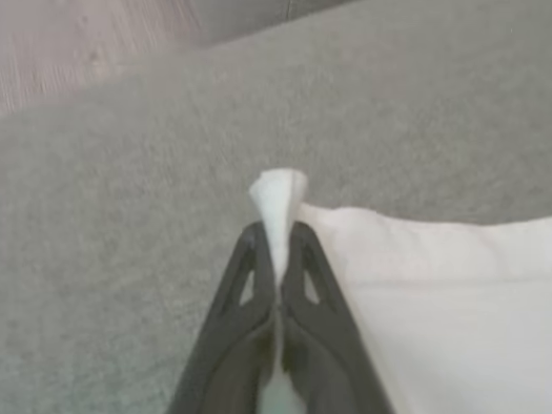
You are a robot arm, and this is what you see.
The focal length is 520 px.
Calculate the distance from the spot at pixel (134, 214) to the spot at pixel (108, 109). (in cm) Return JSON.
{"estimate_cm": 4.7}
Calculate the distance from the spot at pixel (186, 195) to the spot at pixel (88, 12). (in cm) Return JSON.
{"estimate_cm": 66.3}
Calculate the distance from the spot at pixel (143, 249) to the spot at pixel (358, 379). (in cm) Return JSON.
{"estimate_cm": 8.9}
